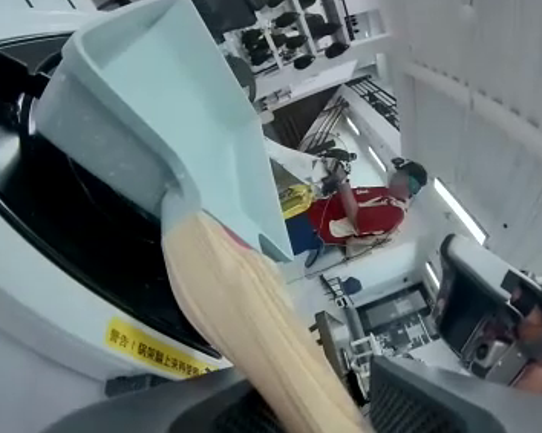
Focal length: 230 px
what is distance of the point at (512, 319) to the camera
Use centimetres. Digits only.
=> 12.2
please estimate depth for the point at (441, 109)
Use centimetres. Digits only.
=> 256.8
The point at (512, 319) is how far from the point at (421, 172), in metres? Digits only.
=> 1.700
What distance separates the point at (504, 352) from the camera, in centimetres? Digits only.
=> 11.7
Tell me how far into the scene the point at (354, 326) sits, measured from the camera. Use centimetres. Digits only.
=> 521.1
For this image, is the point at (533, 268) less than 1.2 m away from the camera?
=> No
